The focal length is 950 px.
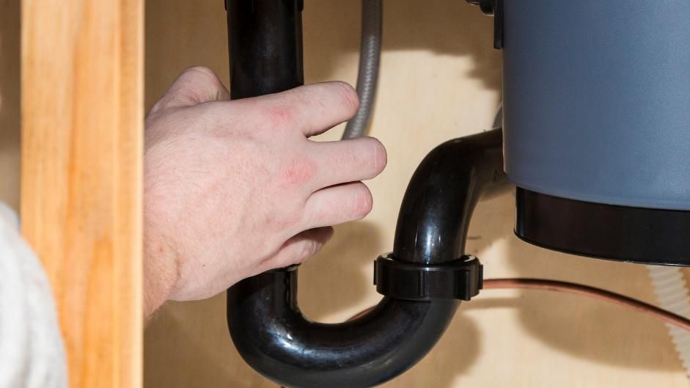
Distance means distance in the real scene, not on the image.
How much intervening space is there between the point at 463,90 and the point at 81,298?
49cm

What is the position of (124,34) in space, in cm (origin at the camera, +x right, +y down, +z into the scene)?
(-9, -6, 38)

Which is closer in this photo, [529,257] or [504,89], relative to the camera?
[504,89]

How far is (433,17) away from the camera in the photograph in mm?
800

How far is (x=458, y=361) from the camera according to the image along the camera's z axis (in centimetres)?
86

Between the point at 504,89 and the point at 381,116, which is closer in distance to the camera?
the point at 504,89

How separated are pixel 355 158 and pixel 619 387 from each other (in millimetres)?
355

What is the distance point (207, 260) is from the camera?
0.55 m

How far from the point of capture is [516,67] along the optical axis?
1.65 ft

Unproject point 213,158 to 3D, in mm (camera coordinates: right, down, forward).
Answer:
(-74, -21, 547)

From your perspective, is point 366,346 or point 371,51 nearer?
point 366,346

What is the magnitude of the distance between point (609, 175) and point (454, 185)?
160mm

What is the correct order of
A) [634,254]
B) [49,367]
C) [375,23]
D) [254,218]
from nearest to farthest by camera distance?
[49,367]
[634,254]
[254,218]
[375,23]

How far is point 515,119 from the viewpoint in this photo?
1.68ft

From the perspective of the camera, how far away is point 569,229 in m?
0.49

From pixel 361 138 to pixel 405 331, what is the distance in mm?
127

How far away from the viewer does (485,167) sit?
2.05 feet

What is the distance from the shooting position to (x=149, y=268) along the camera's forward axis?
50 centimetres

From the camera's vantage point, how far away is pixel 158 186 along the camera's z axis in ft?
1.74

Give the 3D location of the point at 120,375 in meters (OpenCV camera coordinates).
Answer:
(-0.09, 0.07, 0.38)

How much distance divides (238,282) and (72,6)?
0.27 metres

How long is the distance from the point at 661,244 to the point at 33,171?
292mm

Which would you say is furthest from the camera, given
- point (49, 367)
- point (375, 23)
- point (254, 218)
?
point (375, 23)
